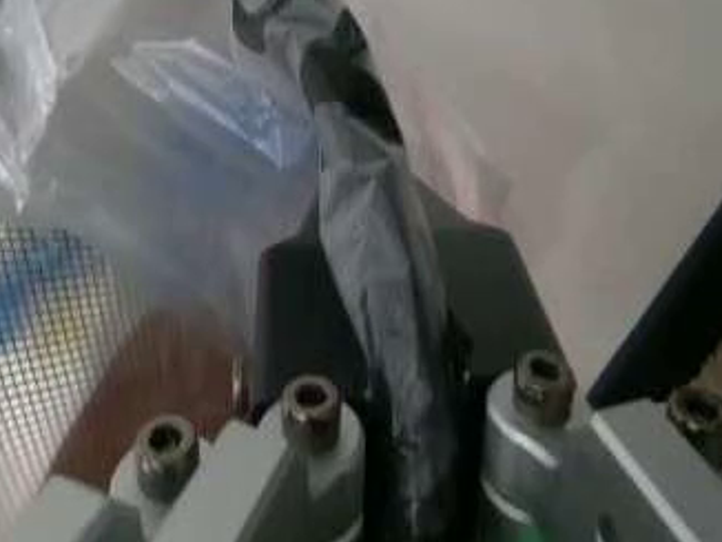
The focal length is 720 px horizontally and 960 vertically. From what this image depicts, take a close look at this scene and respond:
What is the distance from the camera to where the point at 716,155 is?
442mm

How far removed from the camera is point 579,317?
46.9cm

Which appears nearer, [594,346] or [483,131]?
[483,131]

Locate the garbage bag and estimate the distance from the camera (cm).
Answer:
[342,142], 10.8 cm

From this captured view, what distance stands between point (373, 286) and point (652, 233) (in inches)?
15.41

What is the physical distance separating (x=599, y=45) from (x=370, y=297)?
13.72 inches

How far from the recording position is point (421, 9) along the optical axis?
1.288ft

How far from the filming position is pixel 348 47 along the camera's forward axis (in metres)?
0.113

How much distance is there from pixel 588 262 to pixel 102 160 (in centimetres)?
35.5

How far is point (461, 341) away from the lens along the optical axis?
10.6cm

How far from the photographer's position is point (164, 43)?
0.453 feet

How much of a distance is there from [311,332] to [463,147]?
0.803 feet

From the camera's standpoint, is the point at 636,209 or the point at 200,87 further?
the point at 636,209

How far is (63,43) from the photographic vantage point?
14.5cm

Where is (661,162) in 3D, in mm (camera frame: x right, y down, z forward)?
(174, -48, 439)

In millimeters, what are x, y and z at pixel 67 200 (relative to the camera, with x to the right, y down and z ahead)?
(-71, -13, 168)

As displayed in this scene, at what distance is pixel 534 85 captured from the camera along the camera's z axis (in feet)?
1.357

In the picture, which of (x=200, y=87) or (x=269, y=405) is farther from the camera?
(x=200, y=87)
